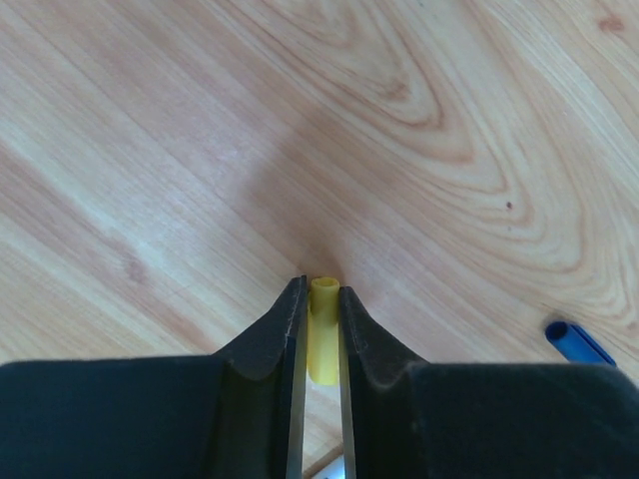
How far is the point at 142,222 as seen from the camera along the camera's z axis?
14.0 centimetres

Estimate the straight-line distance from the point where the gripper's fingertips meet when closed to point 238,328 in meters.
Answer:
0.038

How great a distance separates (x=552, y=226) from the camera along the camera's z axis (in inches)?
6.07

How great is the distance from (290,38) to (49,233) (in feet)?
0.355

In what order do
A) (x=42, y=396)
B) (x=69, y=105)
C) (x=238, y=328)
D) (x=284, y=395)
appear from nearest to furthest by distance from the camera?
(x=42, y=396) < (x=284, y=395) < (x=69, y=105) < (x=238, y=328)

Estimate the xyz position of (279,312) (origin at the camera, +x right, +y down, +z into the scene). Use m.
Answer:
(-0.013, 0.020, 0.109)

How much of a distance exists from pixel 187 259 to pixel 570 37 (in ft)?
0.518

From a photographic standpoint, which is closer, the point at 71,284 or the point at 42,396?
the point at 42,396

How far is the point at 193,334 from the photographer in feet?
0.506

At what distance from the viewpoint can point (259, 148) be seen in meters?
0.136

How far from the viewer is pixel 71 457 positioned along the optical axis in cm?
3.0

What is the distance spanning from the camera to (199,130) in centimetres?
13.2

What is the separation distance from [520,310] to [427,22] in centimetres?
11.9

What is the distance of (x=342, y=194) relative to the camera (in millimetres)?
143

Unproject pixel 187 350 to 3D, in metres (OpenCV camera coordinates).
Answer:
(-0.056, 0.043, 0.156)

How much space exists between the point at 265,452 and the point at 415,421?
0.125 feet

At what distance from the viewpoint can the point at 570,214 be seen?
0.154m

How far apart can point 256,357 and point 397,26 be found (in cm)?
11.4

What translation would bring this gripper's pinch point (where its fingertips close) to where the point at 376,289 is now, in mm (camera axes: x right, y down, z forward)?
(21, 0, 6)

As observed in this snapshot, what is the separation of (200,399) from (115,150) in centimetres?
12.3

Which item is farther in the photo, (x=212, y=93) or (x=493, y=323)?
(x=493, y=323)

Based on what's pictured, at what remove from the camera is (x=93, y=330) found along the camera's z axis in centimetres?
15.0

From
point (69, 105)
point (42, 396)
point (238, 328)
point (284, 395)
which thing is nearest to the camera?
point (42, 396)

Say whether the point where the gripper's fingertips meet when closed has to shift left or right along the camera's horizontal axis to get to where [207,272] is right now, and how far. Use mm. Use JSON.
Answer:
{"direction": "left", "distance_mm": 44}

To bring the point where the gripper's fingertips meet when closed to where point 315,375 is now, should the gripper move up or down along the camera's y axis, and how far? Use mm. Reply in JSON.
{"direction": "down", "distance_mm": 33}

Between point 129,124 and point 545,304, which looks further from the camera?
point 545,304

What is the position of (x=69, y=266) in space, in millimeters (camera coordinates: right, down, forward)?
(-94, 9, 142)
